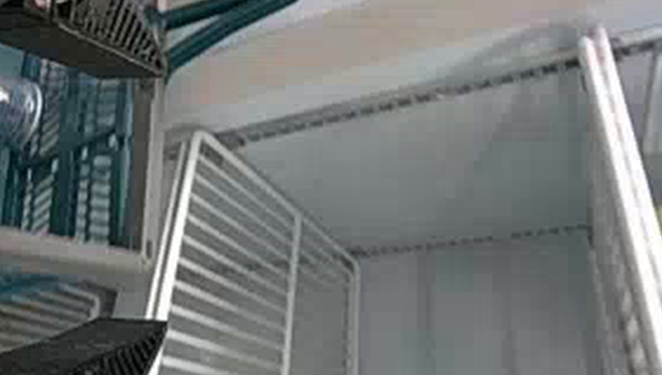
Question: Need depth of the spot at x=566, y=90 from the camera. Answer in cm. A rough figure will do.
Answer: 35cm

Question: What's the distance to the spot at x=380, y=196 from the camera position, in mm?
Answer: 508mm

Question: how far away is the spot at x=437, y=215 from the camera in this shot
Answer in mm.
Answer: 540mm

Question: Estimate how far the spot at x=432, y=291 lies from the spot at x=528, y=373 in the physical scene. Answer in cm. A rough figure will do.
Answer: 14cm

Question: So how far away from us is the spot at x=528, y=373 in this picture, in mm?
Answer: 538mm

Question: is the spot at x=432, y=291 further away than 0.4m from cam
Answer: yes

